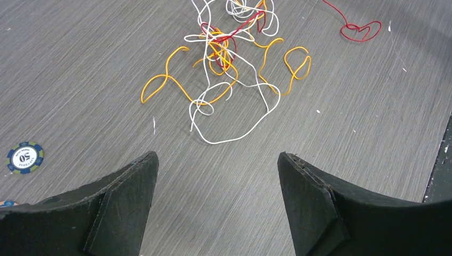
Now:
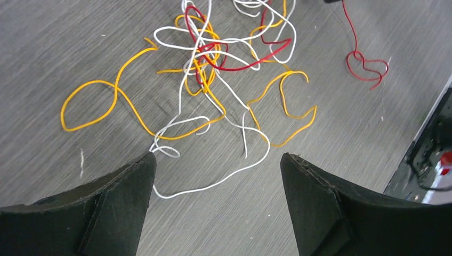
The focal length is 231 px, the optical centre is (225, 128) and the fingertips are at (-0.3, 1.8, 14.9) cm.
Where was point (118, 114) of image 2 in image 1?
[172, 94]
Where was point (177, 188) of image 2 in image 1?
[219, 138]
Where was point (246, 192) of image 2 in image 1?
[277, 141]
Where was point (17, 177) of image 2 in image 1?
[120, 135]
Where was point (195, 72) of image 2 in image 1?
[215, 59]
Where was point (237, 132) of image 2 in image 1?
[257, 96]
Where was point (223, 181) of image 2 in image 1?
[252, 129]
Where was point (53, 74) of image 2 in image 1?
[136, 77]
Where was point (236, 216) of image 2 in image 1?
[273, 161]
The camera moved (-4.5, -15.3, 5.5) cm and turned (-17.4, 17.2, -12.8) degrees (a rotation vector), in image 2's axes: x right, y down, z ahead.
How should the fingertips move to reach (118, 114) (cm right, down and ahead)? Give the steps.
Match in image 1: (172, 94)
Lens distortion: small
Without the rotation = (172, 94) rotated by (17.4, -17.2, 12.8) degrees = (100, -17)
Disparity in y = -17 - 114 = -131 px
Pixels from centre = -17 - 128 = -145 px
Depth = (focal length * move down - pixels from centre * move ahead) / disparity = (231 * (-15.3) - (-145) * 5.5) / (-131) = (-3534.3 - (-797.5)) / (-131) = -2736.8 / (-131) = 20.9 cm
Right of the camera = (x - centre x) * depth / focal length = (118 - 225) * 20.9 / 231 = -9.7 cm
Down from the camera = (y - centre y) * depth / focal length = (114 - 128) * 20.9 / 231 = -1.3 cm
Offset = (right, down, depth) - fingertips = (-9.7, -1.3, 20.9) - (-0.3, 1.8, 14.9) = (-9.4, -3.1, 6.0) cm
Is that point where the fingertips would close? no
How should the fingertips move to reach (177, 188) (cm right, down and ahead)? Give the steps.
Match in image 1: (219, 138)
Lens distortion: small
Without the rotation = (219, 138) rotated by (17.4, -17.2, 12.8) degrees = (151, 55)
Disparity in y = 55 - 188 = -133 px
Pixels from centre = 55 - 128 = -73 px
Depth = (focal length * move down - pixels from centre * move ahead) / disparity = (231 * (-15.3) - (-73) * 5.5) / (-133) = (-3534.3 - (-401.5)) / (-133) = -3132.8 / (-133) = 23.6 cm
Right of the camera = (x - centre x) * depth / focal length = (177 - 225) * 23.6 / 231 = -4.9 cm
Down from the camera = (y - centre y) * depth / focal length = (188 - 128) * 23.6 / 231 = 6.1 cm
Offset = (right, down, depth) - fingertips = (-4.9, 6.1, 23.6) - (-0.3, 1.8, 14.9) = (-4.6, 4.3, 8.7) cm
Is that point where the fingertips would close? no
